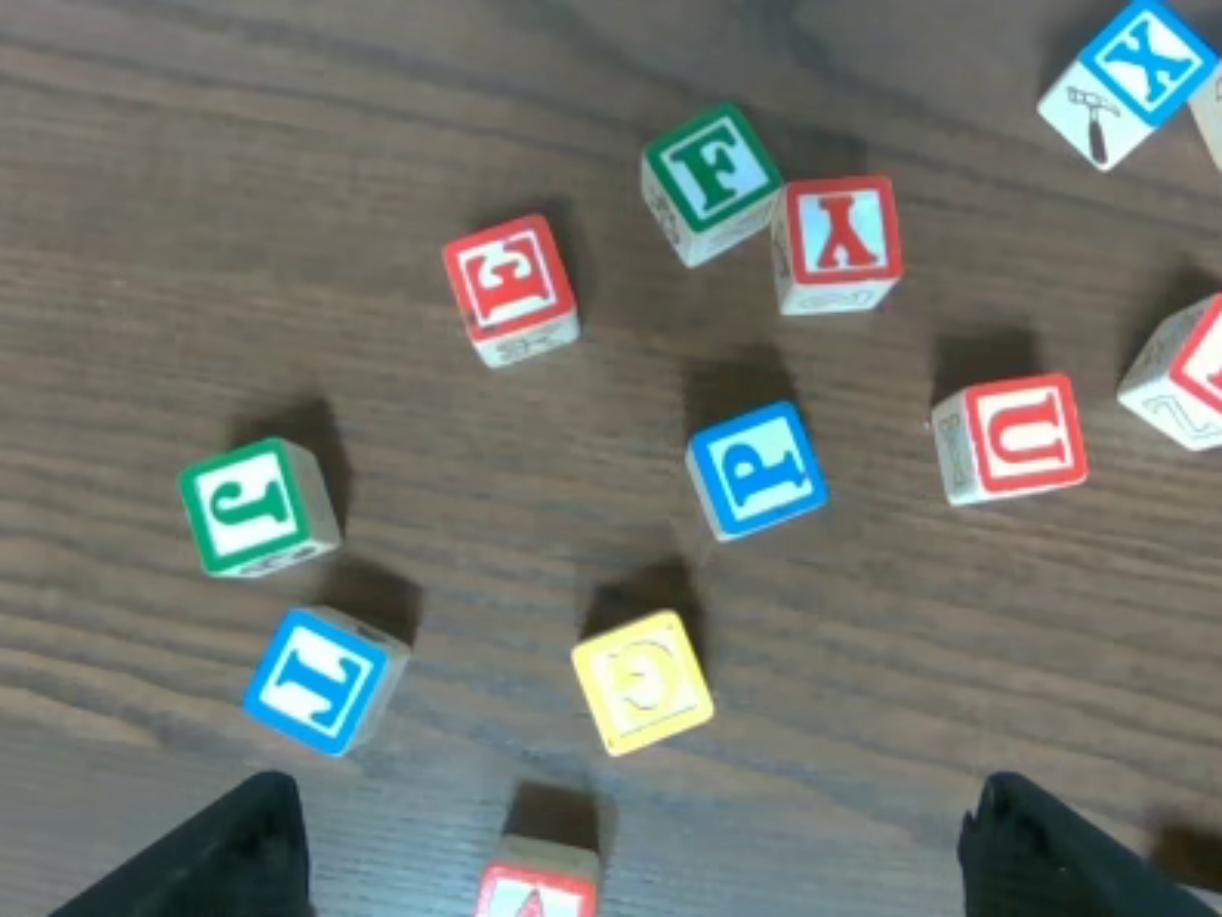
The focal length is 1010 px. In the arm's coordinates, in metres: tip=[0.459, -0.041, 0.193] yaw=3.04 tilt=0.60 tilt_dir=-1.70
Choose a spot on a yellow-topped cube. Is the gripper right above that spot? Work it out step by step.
Yellow-topped cube: at (637, 665)
Where the gripper would land: (609, 697)
Error right in the picture ≈ 0.007 m
Error up in the picture ≈ 0.008 m
Picture right, in the arm's axes = (cos(yaw), sin(yaw)) = (cos(3.04), sin(3.04)) = (-0.995, 0.101)
Picture up, in the arm's axes = (-sin(yaw), cos(yaw)) = (-0.101, -0.995)
Move = error right * picture right + error up * picture up = 0.007 * (-0.995, 0.101) + 0.008 * (-0.101, -0.995) = (-0.008, -0.007) m
Target = tip + move = (0.459, -0.041) + (-0.008, -0.007) = (0.451, -0.048) m
Length of the move = sqrt((-0.008)^2 + (-0.007)^2) = 0.011 m
Lined up (within 0.02 m)? 0.011 < 0.02, so yes
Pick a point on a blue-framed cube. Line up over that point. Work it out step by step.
Blue-framed cube: at (754, 461)
Where the gripper would land: (609, 697)
Error right in the picture ≈ 0.038 m
Error up in the picture ≈ 0.062 m
Picture right, in the arm's axes = (cos(yaw), sin(yaw)) = (cos(3.04), sin(3.04)) = (-0.995, 0.101)
Picture up, in the arm's axes = (-sin(yaw), cos(yaw)) = (-0.101, -0.995)
Move = error right * picture right + error up * picture up = 0.038 * (-0.995, 0.101) + 0.062 * (-0.101, -0.995) = (-0.044, -0.058) m
Target = tip + move = (0.459, -0.041) + (-0.044, -0.058) = (0.415, -0.099) m
Length of the move = sqrt((-0.044)^2 + (-0.058)^2) = 0.073 m
Lined up before the move (within 0.02 m)? 0.073 >= 0.02, so no
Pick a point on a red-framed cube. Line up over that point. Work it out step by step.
Red-framed cube: at (507, 273)
Where the gripper would land: (609, 697)
Error right in the picture ≈ -0.030 m
Error up in the picture ≈ 0.113 m
Picture right, in the arm's axes = (cos(yaw), sin(yaw)) = (cos(3.04), sin(3.04)) = (-0.995, 0.101)
Picture up, in the arm's axes = (-sin(yaw), cos(yaw)) = (-0.101, -0.995)
Move = error right * picture right + error up * picture up = -0.030 * (-0.995, 0.101) + 0.113 * (-0.101, -0.995) = (0.018, -0.115) m
Target = tip + move = (0.459, -0.041) + (0.018, -0.115) = (0.477, -0.156) m
Length of the move = sqrt(0.018^2 + (-0.115)^2) = 0.116 m
Lined up before the move (within 0.02 m)? 0.116 >= 0.02, so no
